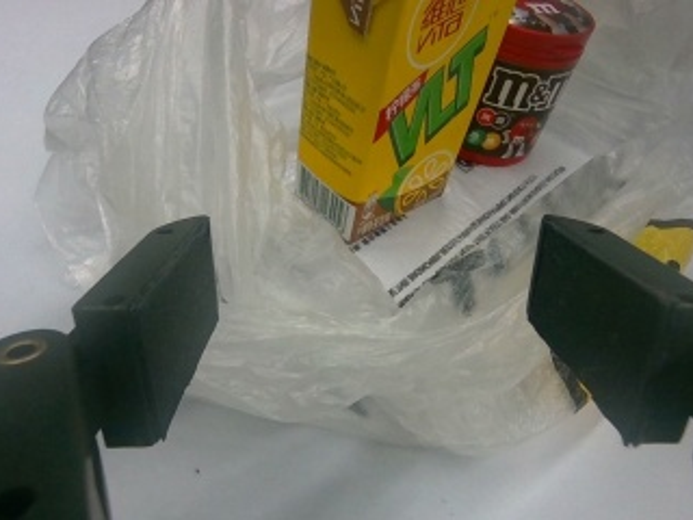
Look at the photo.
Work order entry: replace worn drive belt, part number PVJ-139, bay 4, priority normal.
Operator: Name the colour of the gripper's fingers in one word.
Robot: Black
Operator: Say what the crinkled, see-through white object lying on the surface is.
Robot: It is a plastic bag.
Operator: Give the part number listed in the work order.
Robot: The part number is PVJ-139.
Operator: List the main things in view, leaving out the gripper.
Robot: Drink carton, candy container, plastic bag, paper label
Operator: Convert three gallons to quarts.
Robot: Three gallons is 12 quarts.
Operator: I need to know which of the carton seen at (393, 107) and the tub seen at (529, 87) is farther from the camera.
Robot: the tub
